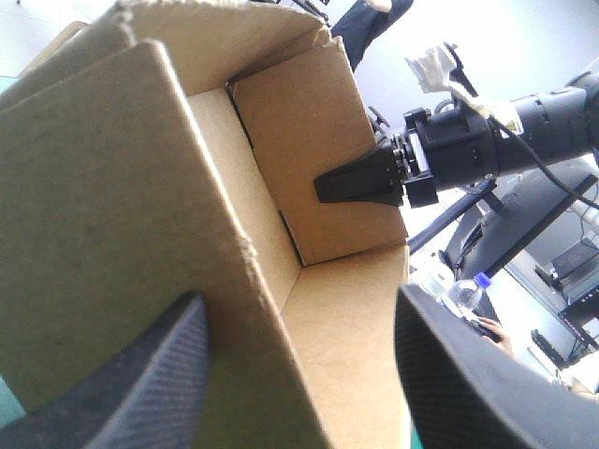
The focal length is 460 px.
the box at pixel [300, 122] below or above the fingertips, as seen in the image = above
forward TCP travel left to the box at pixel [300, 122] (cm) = 24.0
